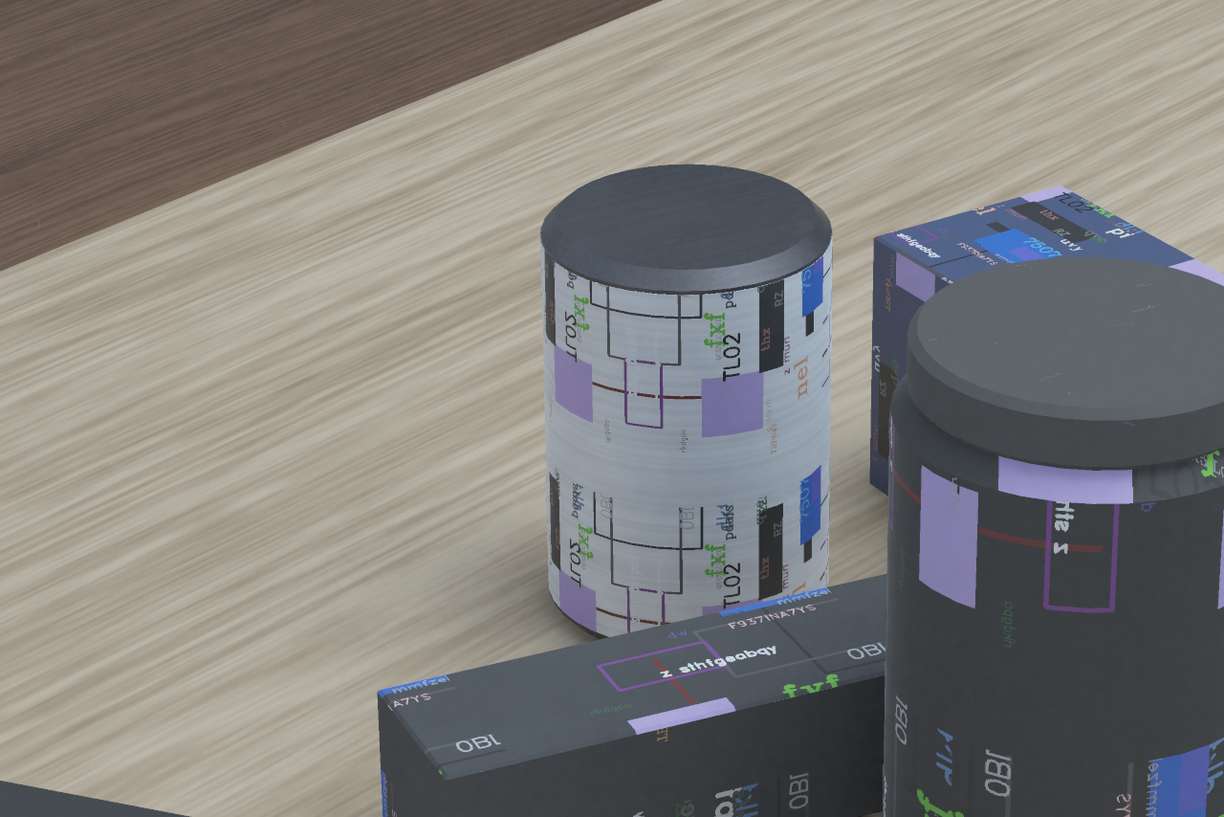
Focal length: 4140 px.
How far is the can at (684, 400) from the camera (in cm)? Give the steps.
Actual size ≈ 7.3 cm
Opposite edges: (544, 403), (830, 397)
Size in pixels = √((830 - 544)² + (403 - 397)²) = 286 px
Depth = focal length × actual size / size in pixels = 4140 × 7.3 / 286 = 105.7 cm
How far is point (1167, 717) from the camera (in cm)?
90.5
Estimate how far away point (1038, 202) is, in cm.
113.8
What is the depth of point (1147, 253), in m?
1.106
